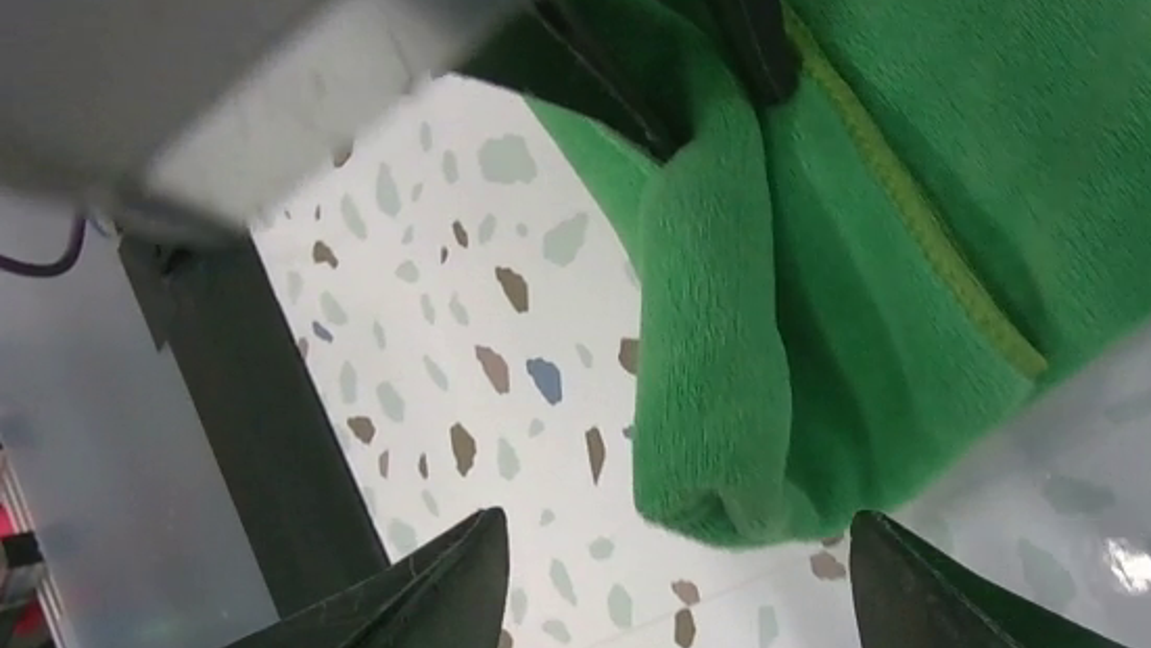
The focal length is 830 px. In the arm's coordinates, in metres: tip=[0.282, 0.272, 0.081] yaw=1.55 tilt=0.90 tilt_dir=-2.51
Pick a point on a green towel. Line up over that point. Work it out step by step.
Green towel: pixel (1051, 118)
Going straight down, the gripper lands at: (680, 530)
Error right in the picture: about 0.043 m
Error up in the picture: about 0.075 m
Picture right, in the arm's axes = (cos(yaw), sin(yaw)) = (cos(1.55), sin(1.55)) = (0.021, 1.000)
Picture up, in the arm's axes = (-sin(yaw), cos(yaw)) = (-1.000, 0.021)
Move = error right * picture right + error up * picture up = 0.043 * (0.021, 1.000) + 0.075 * (-1.000, 0.021) = (-0.074, 0.045) m
New position = tip + move = (0.282, 0.272) + (-0.074, 0.045) = (0.208, 0.317) m
Distance to move = sqrt((-0.074)^2 + 0.045^2) = 0.087 m
Lined up before the move (within 0.02 m)? 0.087 >= 0.02, so no
